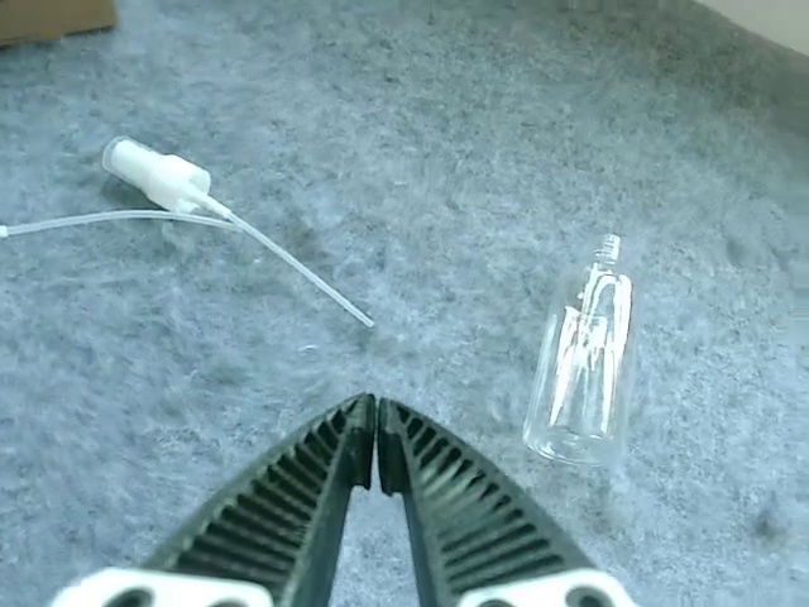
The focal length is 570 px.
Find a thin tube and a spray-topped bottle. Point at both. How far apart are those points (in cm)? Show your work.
Thin tube: at (237, 220), depth ≈ 26.1 cm
Spray-topped bottle: at (577, 420), depth ≈ 26.5 cm
Difference across the image ≈ 18.2 cm
Depth difference = 26.5 - 26.1 = 0.4 cm
Straight-line distance = √(difference across the image² + depth difference²) = √(18.2² + 0.4²) = 18.2 cm
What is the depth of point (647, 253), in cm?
32.0
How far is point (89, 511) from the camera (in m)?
0.202
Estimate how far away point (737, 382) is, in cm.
29.9
